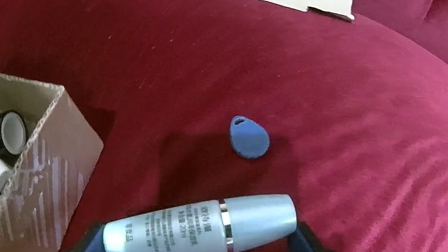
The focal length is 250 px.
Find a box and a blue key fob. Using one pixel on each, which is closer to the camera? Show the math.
Box: at (42, 183), depth ≈ 11.8 cm
Blue key fob: at (249, 142), depth ≈ 17.1 cm
Comparison: 11.8 < 17.1
Closer to the camera: box
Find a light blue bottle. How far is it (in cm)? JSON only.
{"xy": [201, 234], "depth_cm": 9.9}
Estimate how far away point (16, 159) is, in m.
0.168
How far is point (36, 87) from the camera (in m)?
0.122
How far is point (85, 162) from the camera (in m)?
0.158
